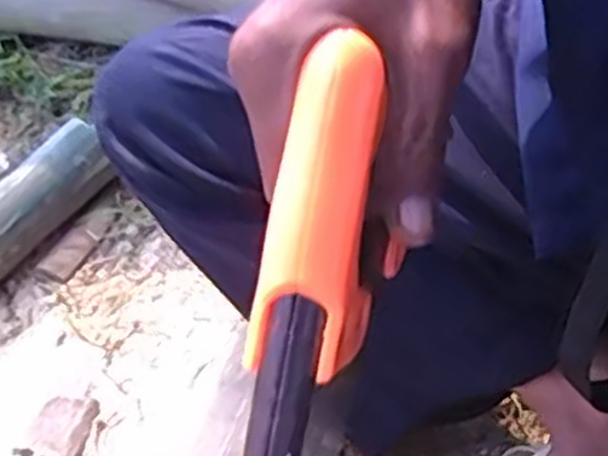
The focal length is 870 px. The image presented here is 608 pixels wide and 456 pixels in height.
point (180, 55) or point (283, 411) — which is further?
point (180, 55)

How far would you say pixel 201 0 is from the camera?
31.45 inches

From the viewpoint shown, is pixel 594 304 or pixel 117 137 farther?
pixel 117 137

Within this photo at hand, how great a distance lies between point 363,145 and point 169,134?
24.8 cm

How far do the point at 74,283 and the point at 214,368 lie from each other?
0.155 meters

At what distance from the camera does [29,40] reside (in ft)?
3.082

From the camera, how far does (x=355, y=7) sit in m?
0.270

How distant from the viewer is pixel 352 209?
27.1 cm

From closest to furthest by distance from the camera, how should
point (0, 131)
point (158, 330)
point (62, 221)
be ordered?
point (158, 330)
point (62, 221)
point (0, 131)

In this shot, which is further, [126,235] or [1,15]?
[1,15]

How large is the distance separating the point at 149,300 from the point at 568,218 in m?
0.426

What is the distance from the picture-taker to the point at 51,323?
0.757 metres

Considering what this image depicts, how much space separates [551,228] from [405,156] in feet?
0.572

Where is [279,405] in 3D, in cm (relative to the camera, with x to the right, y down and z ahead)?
(-0.7, 5.6, 27.5)

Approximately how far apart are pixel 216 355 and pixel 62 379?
0.126 meters

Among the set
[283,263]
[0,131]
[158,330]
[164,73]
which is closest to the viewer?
[283,263]

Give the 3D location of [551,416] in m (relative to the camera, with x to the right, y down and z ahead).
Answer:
(0.151, 0.115, 0.513)

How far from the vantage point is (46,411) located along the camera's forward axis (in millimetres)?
701

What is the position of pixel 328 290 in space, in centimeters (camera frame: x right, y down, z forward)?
(0.8, 2.0, 27.0)

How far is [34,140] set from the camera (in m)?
0.880

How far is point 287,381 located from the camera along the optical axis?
27.5cm

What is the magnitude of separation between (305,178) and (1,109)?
0.708 metres

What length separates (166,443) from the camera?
0.682m
